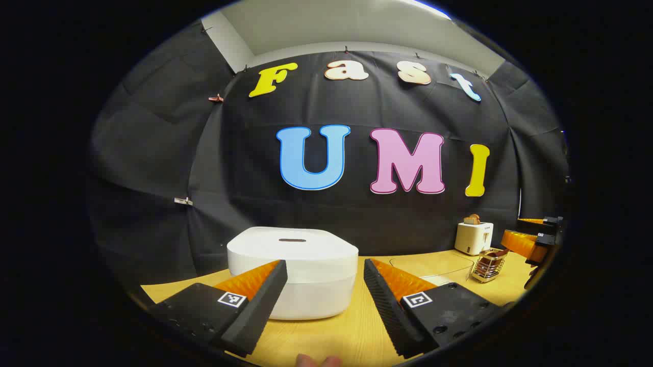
Would you say the white rice cooker near (x=292, y=269) or point (x=422, y=140) is farther from the camera?
a: point (x=422, y=140) b: the white rice cooker near (x=292, y=269)
a
Next, the distance between the white rice cooker near (x=292, y=269) and point (x=393, y=216).
a: 15 inches b: 35 inches c: 23 inches d: 10 inches
c
Point (x=239, y=205) and point (x=381, y=274): which one is nearer to the camera?
a: point (x=239, y=205) b: point (x=381, y=274)
b
I want to know how far point (x=185, y=185) is from the camera.
a: 16 inches b: 35 inches c: 52 inches d: 24 inches
d
i need the depth for point (x=342, y=234)
a: 10 inches b: 16 inches c: 28 inches d: 6 inches
c
how far away is point (x=291, y=84) from the camera in this shot
a: 29 inches b: 73 inches c: 46 inches
a
